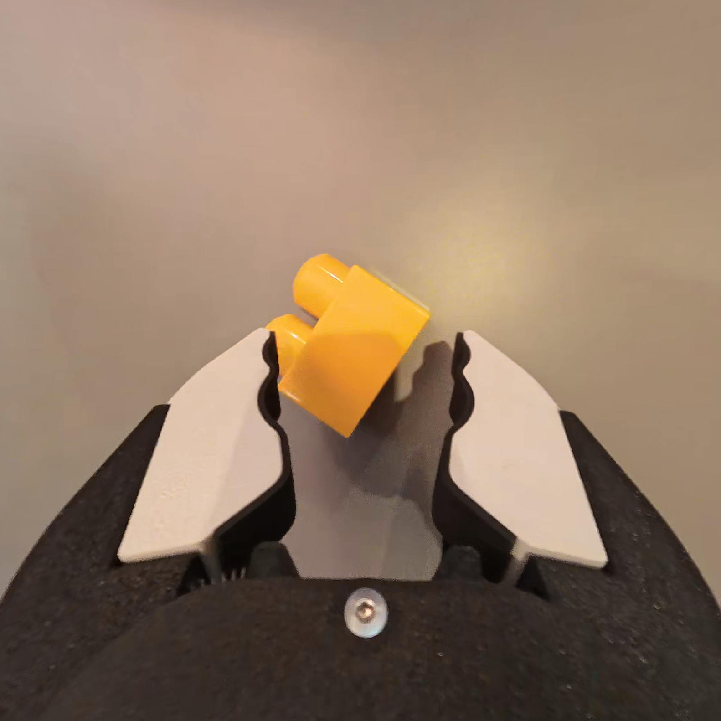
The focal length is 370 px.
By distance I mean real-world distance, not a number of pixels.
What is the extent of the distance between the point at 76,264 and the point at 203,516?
0.650ft

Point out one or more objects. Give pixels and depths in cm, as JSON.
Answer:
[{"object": "beige table", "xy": [548, 154], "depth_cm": 16.2}, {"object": "yellow two-stud block", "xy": [349, 352], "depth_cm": 15.2}]

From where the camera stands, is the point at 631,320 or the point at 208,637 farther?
the point at 631,320

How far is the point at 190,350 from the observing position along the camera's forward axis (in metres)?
0.196

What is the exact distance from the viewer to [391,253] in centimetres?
17.7

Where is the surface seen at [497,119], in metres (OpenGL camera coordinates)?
(0.063, 0.110, -0.163)

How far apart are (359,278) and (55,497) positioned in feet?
0.712

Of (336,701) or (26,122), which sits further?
(26,122)

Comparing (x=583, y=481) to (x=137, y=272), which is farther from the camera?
(x=137, y=272)

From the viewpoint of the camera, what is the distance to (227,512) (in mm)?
67

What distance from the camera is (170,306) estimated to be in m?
0.195

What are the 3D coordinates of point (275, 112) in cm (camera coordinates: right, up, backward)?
(-4.1, 12.0, -17.7)

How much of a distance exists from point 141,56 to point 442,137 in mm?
155

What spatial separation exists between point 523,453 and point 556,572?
2.5 centimetres

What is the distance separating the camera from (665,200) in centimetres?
15.7

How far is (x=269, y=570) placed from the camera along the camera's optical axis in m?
0.058

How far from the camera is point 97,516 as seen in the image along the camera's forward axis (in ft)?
0.217

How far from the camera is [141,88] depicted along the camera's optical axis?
185 mm
